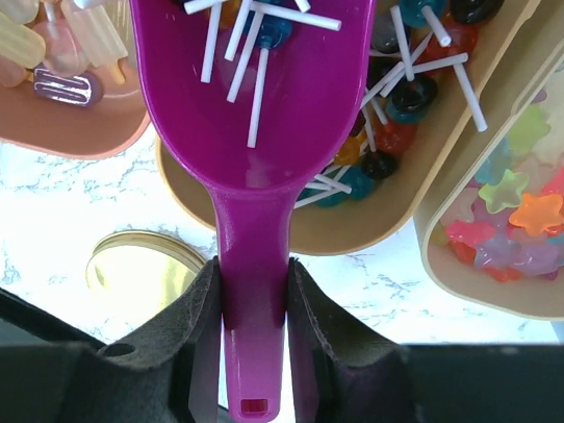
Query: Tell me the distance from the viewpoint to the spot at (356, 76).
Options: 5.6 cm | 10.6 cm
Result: 10.6 cm
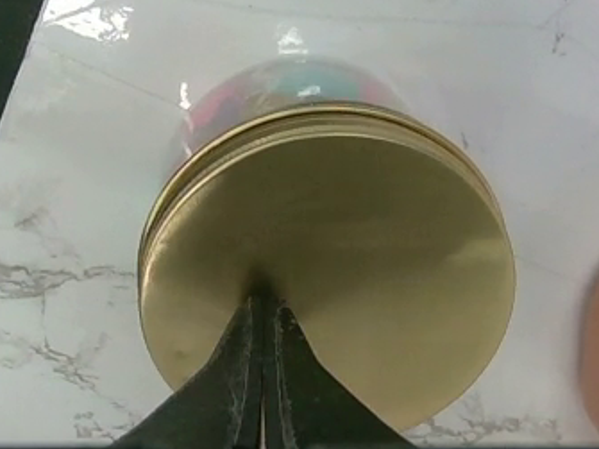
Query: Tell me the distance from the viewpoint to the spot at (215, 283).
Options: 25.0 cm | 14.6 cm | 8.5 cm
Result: 14.6 cm
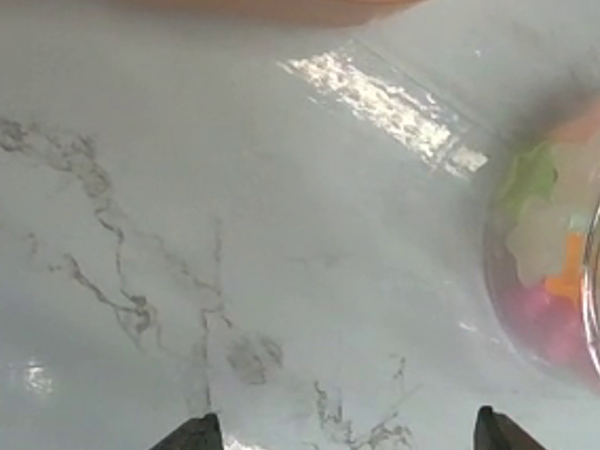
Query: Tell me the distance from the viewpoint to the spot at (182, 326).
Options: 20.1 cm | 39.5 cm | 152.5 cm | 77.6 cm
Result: 20.1 cm
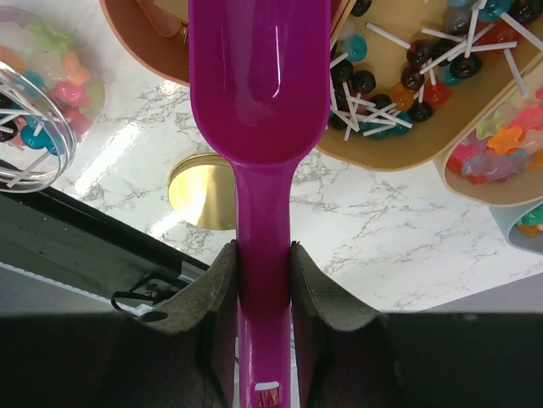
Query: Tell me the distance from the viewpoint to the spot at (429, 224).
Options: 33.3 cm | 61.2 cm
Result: 33.3 cm
